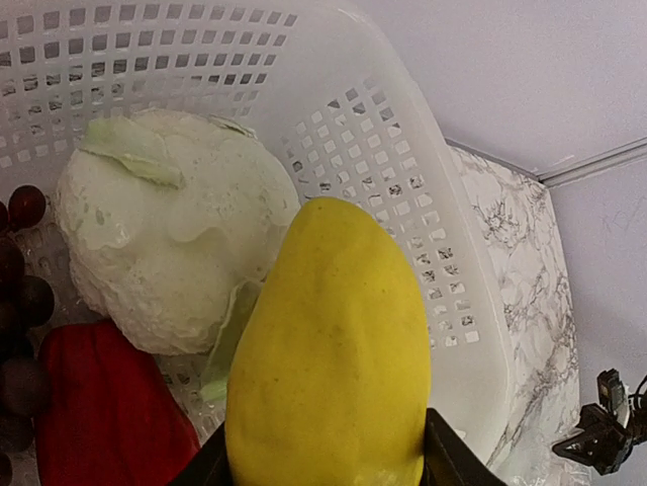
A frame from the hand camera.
Operator: Operator question: is the white cauliflower at (167,238) to the gripper's left in this view? Yes or no?
Robot: yes
Operator: Work out how much the end effector should move sideways and vertically to point at the basket at (404,152).
Robot: Go 3.9 cm right and 6.2 cm up.
Operator: How far must the jaws travel forward to reach the level of the white cauliflower at (167,238)?
Robot: I'd say 3.0 cm.
Operator: Please report the up or down distance, in the wrist camera image, between the gripper's pointing line and the white cauliflower at (167,238).
Robot: That's 4.9 cm up, gripper frame.
